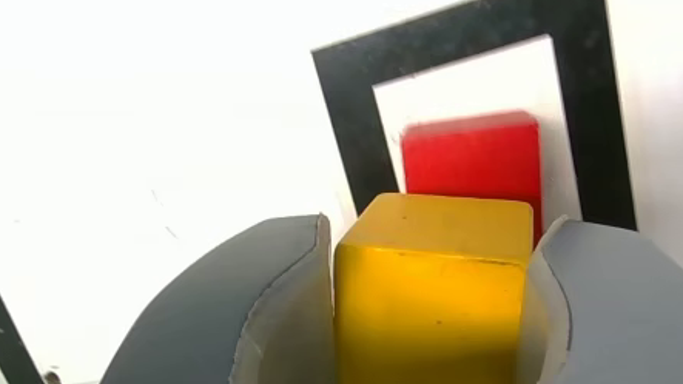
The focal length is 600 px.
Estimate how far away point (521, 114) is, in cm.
19.7
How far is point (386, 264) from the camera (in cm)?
12.2
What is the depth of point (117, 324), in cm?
27.0
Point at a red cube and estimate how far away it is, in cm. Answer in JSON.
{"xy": [483, 156], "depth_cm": 17.8}
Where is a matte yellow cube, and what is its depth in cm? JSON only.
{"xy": [429, 267], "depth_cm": 11.9}
